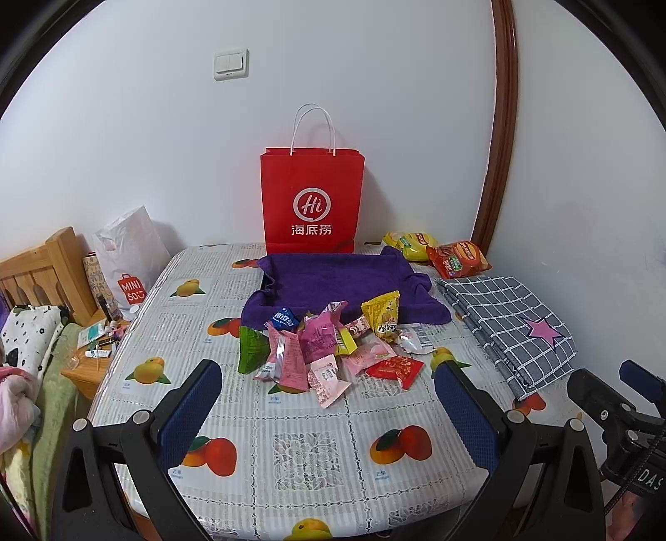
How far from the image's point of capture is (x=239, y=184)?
61.4 cm

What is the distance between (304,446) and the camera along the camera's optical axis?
26.5cm

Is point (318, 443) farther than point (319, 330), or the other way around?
point (319, 330)

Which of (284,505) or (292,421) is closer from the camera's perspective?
(284,505)

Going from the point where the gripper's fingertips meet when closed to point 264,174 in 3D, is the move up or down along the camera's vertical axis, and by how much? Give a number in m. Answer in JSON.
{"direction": "up", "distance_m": 0.280}

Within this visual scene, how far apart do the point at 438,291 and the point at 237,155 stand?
0.604 metres

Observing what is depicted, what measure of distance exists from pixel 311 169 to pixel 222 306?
0.338 m

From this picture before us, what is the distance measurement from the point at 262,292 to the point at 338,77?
553 millimetres

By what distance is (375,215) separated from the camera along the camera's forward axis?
2.355ft

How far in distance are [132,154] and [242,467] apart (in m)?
0.790

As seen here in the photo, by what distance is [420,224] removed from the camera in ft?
2.466

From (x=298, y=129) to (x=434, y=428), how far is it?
68.1 centimetres

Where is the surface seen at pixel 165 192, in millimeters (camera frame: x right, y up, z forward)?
(-462, 276, 580)

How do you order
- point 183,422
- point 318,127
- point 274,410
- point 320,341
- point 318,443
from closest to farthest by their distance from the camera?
point 183,422 < point 318,443 < point 274,410 < point 320,341 < point 318,127

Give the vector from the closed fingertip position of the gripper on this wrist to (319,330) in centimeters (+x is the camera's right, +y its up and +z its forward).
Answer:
(-1.2, -2.3, 22.6)

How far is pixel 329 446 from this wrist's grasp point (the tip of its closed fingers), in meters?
0.206

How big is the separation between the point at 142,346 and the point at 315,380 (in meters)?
0.321

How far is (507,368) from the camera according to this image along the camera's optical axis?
1.147 ft

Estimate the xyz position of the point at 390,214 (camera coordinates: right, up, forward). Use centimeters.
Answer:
(18.5, 22.2, 72.2)

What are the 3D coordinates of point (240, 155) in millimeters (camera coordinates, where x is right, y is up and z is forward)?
(-226, 346, 565)

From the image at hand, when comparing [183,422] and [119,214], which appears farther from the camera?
[119,214]

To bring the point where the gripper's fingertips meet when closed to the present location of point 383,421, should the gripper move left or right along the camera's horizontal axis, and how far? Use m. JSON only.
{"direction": "right", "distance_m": 0.073}

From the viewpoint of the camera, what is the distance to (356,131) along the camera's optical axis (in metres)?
0.568

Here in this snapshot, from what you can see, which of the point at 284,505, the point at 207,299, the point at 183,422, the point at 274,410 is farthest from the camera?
the point at 207,299

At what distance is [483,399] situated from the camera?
0.073 metres

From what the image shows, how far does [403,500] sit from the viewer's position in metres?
0.205

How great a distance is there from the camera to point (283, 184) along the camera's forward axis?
51.3cm
